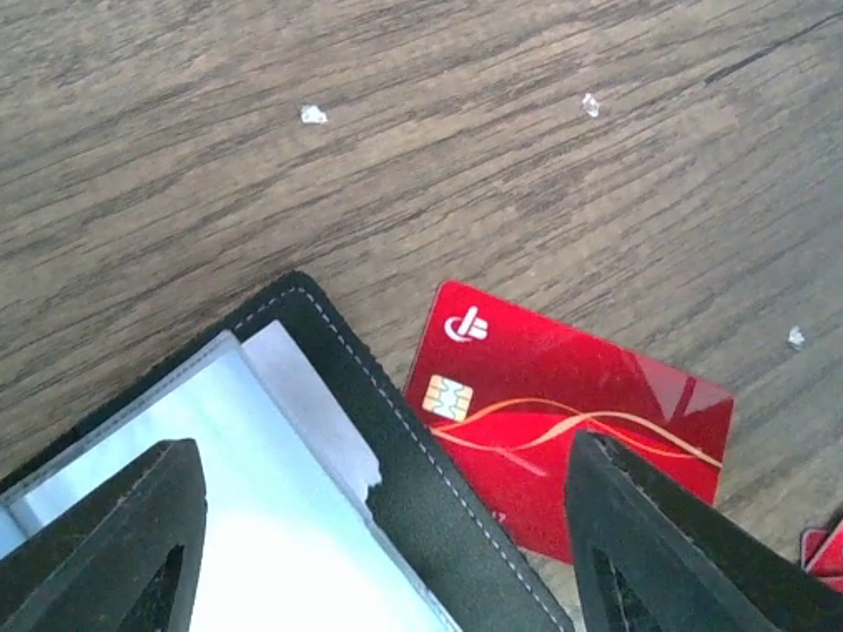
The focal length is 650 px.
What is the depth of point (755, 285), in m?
0.179
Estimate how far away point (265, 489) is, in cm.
13.6
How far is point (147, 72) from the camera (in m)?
0.153
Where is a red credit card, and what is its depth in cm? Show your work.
Location: (506, 381)
Endpoints: (517, 542), (598, 340)
Apparent size = sqrt((598 - 517)^2 + (542 - 340)^2) = 218 px
Real size ≈ 5.3 cm
Depth = focal length * real size / apparent size = 650 * 5.3 / 218 = 15.8 cm
